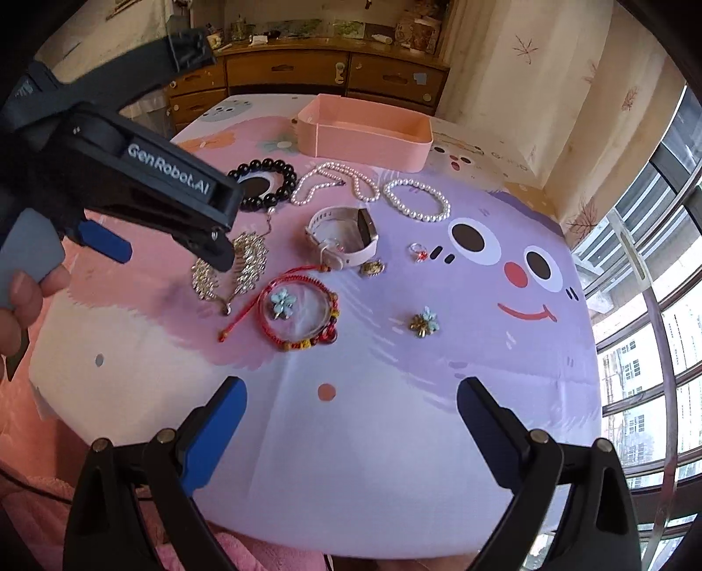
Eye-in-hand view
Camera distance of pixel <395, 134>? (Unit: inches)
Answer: About 14.2 inches
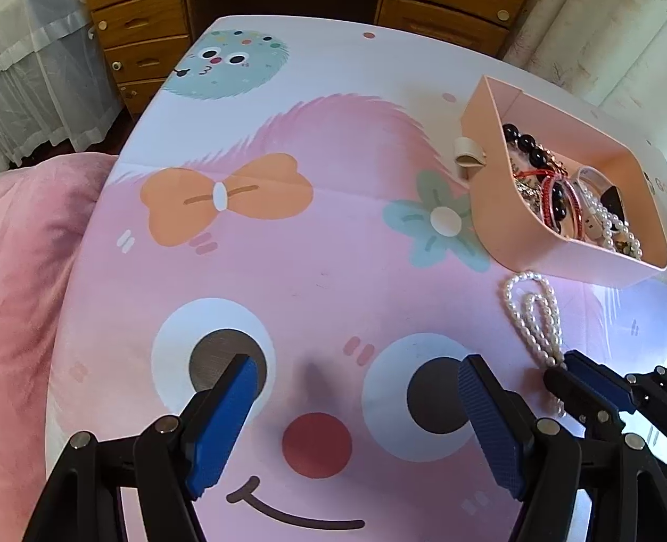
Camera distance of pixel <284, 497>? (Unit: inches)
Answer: About 5.2 inches
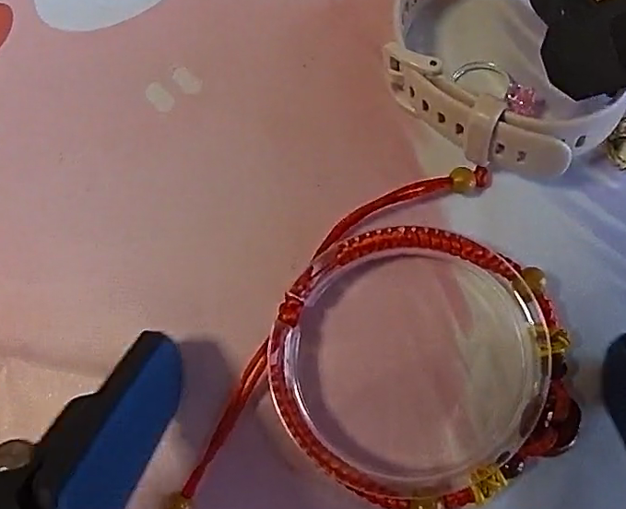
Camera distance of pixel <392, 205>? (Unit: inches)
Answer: About 5.1 inches
